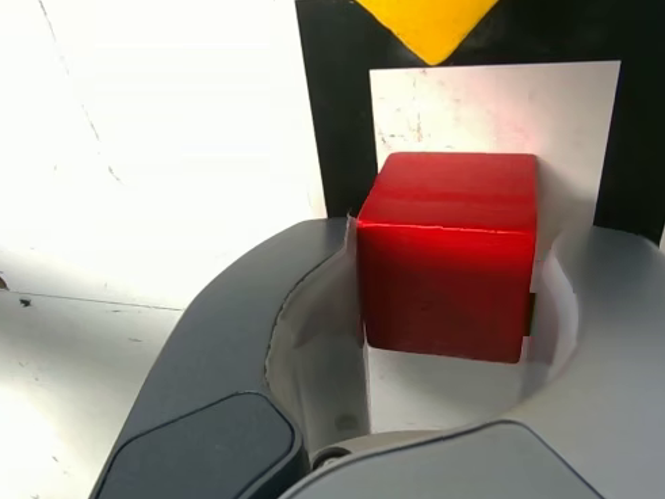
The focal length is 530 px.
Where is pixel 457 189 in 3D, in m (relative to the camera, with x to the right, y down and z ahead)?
(0.030, -0.014, 0.125)

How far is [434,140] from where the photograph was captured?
0.483 feet

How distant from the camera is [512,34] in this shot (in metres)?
0.127

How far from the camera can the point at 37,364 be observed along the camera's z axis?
27.4cm

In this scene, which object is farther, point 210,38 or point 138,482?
point 210,38

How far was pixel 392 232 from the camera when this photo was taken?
11.5 centimetres

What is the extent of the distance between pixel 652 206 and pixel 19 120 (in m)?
0.202

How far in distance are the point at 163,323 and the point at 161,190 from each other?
0.219ft

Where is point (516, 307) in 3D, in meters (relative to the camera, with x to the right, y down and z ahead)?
(0.041, 0.013, 0.115)

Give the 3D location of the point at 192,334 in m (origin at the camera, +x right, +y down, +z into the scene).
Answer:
(-0.023, 0.014, 0.088)

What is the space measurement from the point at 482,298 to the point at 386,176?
0.040 m

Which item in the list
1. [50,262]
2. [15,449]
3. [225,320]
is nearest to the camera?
[225,320]

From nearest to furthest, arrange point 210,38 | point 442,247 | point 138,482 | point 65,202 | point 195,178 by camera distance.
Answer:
1. point 138,482
2. point 442,247
3. point 210,38
4. point 195,178
5. point 65,202

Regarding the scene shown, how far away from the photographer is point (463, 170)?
13.5cm

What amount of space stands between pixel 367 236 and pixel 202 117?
7.7 centimetres

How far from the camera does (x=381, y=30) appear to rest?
136mm

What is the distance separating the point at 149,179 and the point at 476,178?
0.369 feet

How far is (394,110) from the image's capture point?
146 millimetres

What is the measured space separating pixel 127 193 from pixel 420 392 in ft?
0.433

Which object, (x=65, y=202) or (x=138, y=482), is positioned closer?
(x=138, y=482)

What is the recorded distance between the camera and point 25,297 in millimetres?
245

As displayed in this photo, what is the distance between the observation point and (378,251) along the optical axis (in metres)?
0.119

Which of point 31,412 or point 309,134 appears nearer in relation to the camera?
point 309,134
